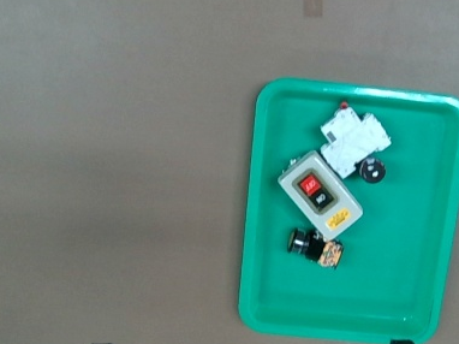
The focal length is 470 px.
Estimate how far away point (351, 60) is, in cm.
57.4
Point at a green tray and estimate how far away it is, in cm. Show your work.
Pixel: (382, 296)
Edges: (341, 339), (366, 86)
Span in pixels = sqrt((366 - 341)**2 + (339 - 86)**2) = 254 px
True span ~ 33.1 cm
Distance = focal length * true span / span in pixels = 470 * 33.1 / 254 = 61.2 cm
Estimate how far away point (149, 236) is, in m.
0.618
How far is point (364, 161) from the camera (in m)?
0.558
